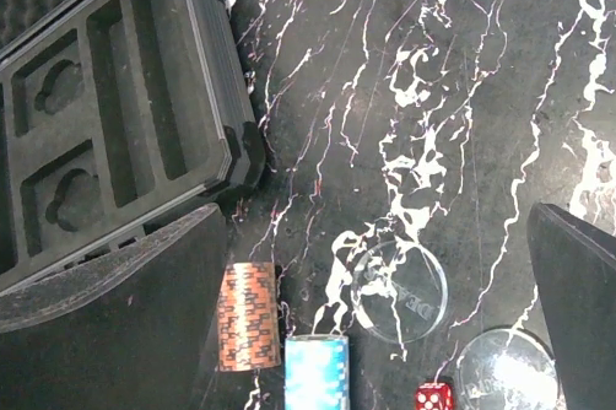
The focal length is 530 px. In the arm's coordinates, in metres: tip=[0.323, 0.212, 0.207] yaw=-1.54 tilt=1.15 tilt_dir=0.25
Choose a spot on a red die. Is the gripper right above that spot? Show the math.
Red die: pixel (436, 405)
Going straight down, the gripper lands at: (515, 241)
Gap right in the image ~ -0.048 m
Gap up in the image ~ -0.093 m
Image right, in the arm's axes = (cos(yaw), sin(yaw)) = (cos(-1.54), sin(-1.54)) = (0.031, -1.000)
Image up, in the arm's axes = (-sin(yaw), cos(yaw)) = (1.000, 0.031)
Move = gap right * image right + gap up * image up = -0.048 * (0.031, -1.000) + (-0.093) * (1.000, 0.031) = (-0.094, 0.045) m
New position = tip + move = (0.323, 0.212) + (-0.094, 0.045) = (0.229, 0.257) m
Distance to move = sqrt((-0.094)**2 + 0.045**2) = 0.104 m
Lined up (within 0.02 m)? 0.104 >= 0.02, so no
